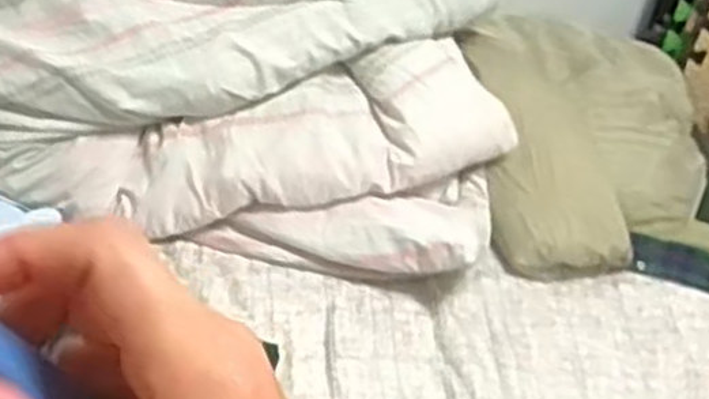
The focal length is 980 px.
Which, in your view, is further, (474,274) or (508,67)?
(508,67)

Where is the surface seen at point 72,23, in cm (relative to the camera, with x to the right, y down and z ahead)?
(-37.6, -23.4, 126.5)

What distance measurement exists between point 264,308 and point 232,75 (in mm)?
298

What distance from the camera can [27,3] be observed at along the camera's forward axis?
4.178 ft

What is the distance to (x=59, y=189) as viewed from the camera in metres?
1.260

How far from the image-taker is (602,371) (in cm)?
121.2

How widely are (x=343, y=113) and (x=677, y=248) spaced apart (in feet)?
1.501

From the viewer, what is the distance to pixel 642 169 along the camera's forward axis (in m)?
1.384

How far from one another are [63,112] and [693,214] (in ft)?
2.757

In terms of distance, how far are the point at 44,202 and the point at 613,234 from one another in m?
0.733

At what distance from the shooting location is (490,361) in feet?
3.947

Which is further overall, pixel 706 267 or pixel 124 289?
pixel 706 267

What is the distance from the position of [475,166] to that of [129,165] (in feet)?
1.517

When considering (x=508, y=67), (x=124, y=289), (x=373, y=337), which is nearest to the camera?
(x=124, y=289)

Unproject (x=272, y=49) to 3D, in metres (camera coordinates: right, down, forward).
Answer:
(-0.105, -0.193, 1.249)

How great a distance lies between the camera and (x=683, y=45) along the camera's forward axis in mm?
1625

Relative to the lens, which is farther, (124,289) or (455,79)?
(455,79)

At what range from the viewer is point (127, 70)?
47.95 inches

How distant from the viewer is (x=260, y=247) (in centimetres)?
128.1

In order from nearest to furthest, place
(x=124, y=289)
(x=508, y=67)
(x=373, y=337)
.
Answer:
(x=124, y=289), (x=373, y=337), (x=508, y=67)

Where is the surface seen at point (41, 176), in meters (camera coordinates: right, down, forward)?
(-0.413, -0.029, 1.259)

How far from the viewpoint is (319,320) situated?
1223 mm

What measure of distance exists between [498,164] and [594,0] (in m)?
0.440
